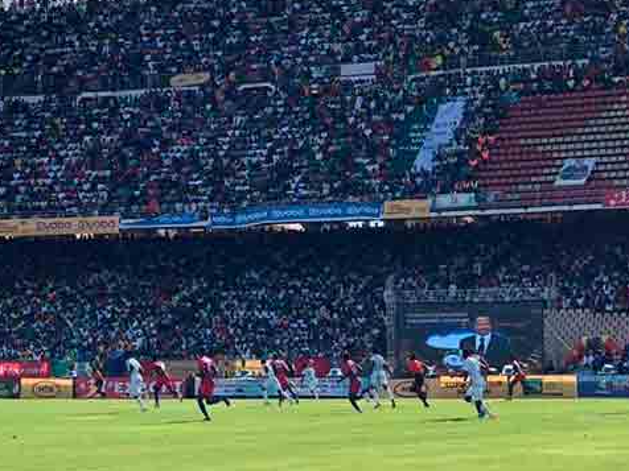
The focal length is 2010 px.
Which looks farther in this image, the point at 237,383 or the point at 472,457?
the point at 237,383

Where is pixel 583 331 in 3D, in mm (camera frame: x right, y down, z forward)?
(9441, 3386, 71909)

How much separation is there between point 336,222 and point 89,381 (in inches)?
522

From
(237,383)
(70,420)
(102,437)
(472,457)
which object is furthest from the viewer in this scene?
(237,383)

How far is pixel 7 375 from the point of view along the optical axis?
244 ft

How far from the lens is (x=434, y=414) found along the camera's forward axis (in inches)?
2040

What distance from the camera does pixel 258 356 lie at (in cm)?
7804

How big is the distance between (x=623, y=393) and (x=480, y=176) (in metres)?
17.7

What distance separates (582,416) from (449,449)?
42.7ft

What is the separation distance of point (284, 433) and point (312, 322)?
3508cm

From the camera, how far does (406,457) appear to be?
3496 cm

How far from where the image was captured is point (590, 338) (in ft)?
234

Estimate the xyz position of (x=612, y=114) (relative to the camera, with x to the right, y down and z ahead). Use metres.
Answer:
(11.68, -4.79, 80.05)

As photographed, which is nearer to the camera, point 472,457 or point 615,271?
point 472,457

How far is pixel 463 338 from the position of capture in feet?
237

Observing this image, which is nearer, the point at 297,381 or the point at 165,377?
the point at 165,377

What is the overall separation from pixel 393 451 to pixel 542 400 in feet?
81.8

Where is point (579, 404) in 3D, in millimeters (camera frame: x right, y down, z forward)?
(7376, 4717, 57089)

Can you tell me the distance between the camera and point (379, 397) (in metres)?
60.4

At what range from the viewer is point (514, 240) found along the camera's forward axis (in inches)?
3159

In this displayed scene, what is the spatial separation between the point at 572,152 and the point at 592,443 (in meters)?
42.0

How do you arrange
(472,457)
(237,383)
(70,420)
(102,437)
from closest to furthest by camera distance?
(472,457) < (102,437) < (70,420) < (237,383)

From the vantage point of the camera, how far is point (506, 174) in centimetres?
7918
